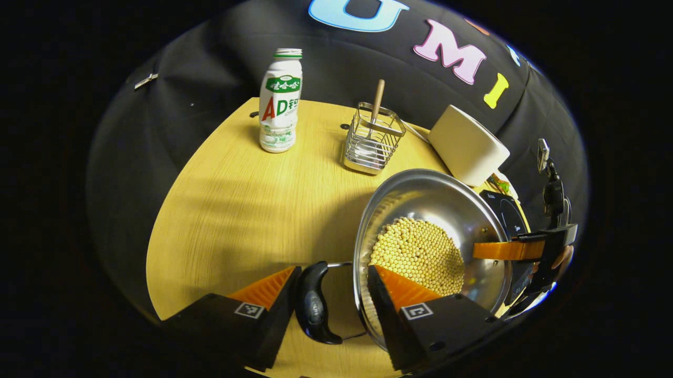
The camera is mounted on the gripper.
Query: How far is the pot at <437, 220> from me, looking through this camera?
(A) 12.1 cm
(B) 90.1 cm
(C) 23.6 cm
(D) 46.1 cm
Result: (C)
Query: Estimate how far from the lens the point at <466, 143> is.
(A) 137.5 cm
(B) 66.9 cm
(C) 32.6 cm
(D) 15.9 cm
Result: (C)
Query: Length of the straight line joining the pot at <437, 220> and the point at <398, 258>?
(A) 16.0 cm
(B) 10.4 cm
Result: (B)
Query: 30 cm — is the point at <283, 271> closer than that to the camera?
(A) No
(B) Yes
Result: (B)
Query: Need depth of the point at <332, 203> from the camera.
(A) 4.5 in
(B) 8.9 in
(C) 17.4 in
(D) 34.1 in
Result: (B)
